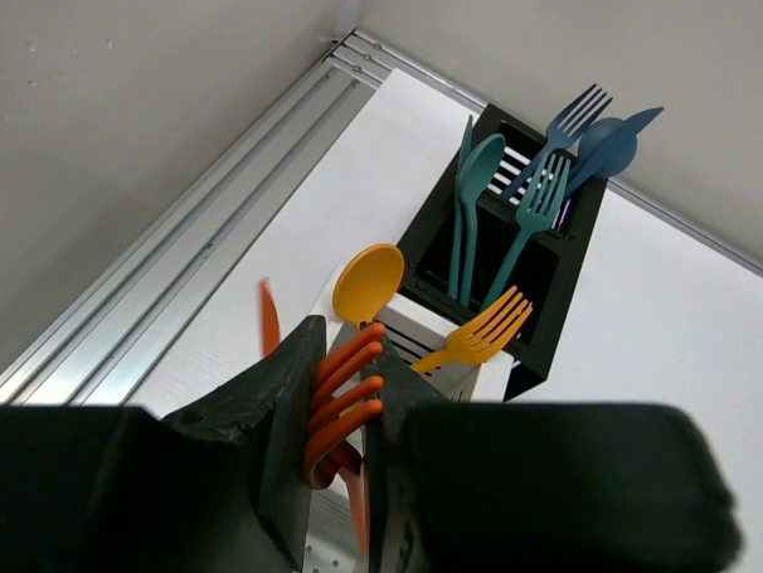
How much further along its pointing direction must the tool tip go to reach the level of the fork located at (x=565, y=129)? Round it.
23 cm
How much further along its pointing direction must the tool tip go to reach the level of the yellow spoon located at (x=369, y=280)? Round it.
6 cm
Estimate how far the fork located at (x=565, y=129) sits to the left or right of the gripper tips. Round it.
Right: 15 cm
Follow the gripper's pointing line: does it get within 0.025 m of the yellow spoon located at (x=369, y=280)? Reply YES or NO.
NO
